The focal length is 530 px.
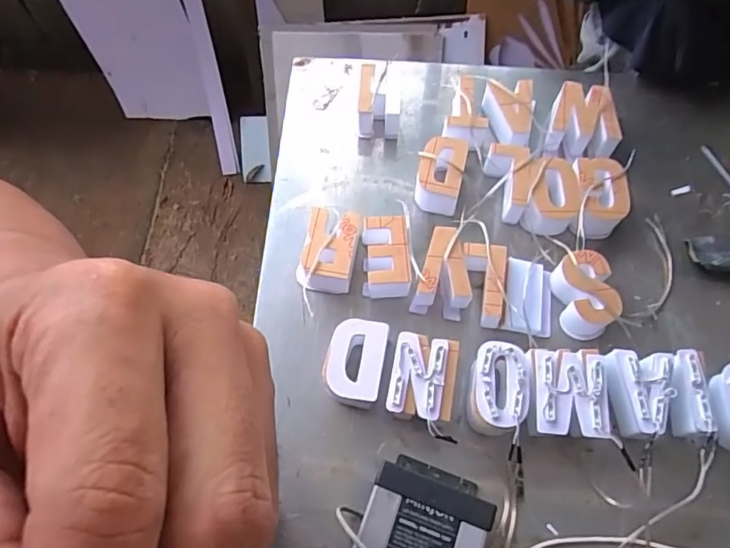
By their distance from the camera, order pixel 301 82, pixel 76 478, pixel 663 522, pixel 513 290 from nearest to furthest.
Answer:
1. pixel 76 478
2. pixel 663 522
3. pixel 513 290
4. pixel 301 82

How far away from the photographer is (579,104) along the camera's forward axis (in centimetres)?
70.1

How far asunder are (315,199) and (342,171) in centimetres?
5.5

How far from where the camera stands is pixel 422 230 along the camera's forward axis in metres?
0.665

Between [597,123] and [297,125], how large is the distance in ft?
1.285

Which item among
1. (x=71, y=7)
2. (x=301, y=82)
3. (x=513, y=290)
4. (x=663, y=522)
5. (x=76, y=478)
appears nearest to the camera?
(x=76, y=478)

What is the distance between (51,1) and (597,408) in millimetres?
1794

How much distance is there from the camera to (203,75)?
1705mm

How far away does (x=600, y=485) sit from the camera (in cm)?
54.2

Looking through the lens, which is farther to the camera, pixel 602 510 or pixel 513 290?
pixel 513 290

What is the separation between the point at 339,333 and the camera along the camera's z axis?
556 mm

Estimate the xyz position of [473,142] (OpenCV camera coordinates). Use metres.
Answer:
(0.137, -0.166, 0.678)

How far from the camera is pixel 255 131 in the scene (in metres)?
1.643

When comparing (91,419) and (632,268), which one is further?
(632,268)

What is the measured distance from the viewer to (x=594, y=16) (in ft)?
2.621

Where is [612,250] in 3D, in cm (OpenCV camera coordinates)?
(31.2, -3.0, 67.4)

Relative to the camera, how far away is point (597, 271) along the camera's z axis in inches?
23.57

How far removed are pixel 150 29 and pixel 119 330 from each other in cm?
176.7

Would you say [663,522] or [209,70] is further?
[209,70]

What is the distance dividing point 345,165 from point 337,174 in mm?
16

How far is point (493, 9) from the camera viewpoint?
1.459m

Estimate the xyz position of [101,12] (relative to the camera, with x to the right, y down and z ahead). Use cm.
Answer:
(-76.0, -75.1, 154.3)

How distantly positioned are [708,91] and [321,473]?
74.1 cm
